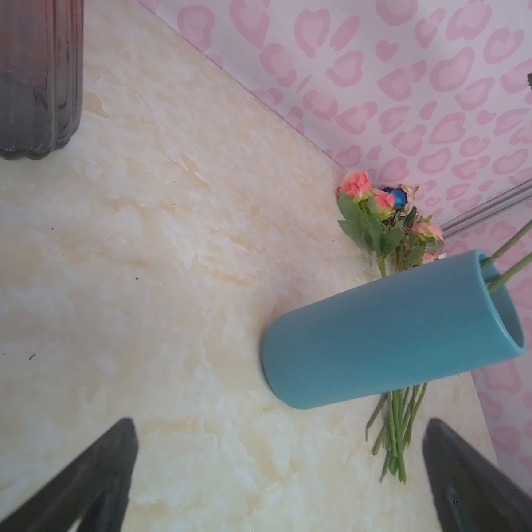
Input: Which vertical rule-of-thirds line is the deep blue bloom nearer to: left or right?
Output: right
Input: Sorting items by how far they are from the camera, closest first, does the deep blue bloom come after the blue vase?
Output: yes
